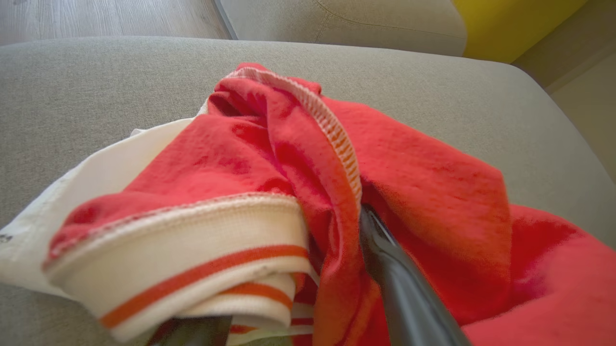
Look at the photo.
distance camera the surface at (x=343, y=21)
approx. 427 millimetres

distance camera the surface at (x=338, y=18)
approx. 422 millimetres

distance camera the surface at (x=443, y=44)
approx. 552 millimetres

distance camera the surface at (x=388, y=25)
approx. 463 millimetres

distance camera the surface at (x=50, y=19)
approx. 590 millimetres

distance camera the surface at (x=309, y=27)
approx. 440 millimetres

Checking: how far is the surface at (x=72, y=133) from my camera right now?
approx. 160 millimetres

